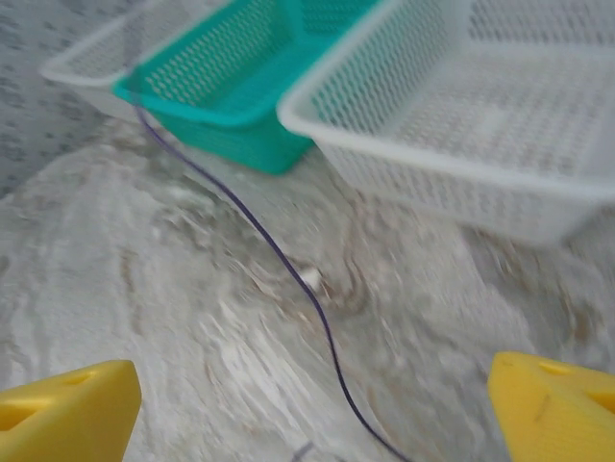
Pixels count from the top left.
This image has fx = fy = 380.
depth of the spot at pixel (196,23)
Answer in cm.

50.9cm

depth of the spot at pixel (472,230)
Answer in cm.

31.4cm

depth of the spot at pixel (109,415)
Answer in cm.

8.2cm

